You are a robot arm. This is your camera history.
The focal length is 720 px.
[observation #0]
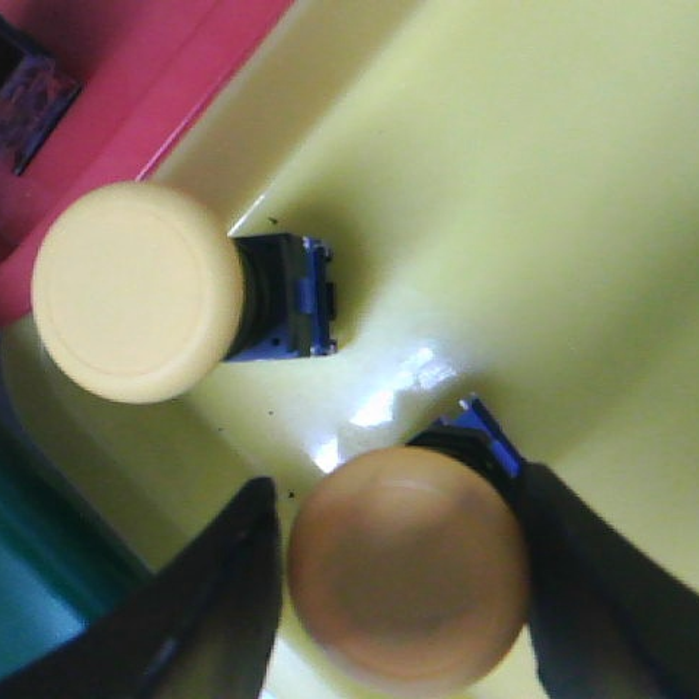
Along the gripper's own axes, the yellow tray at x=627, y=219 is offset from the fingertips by 57 millimetres to the right, 33 millimetres up and 85 millimetres forward.
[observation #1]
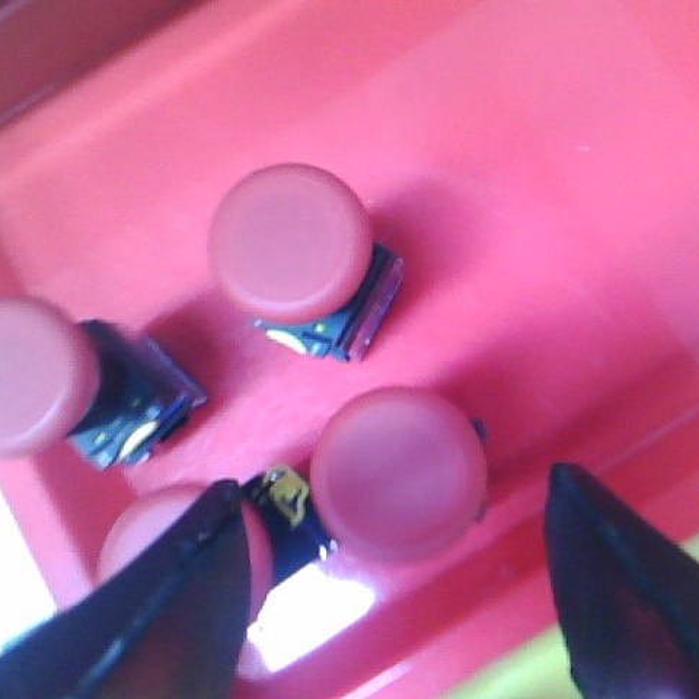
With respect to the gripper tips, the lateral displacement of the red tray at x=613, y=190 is 70 millimetres to the right.
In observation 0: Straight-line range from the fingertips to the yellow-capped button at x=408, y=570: 14 millimetres.
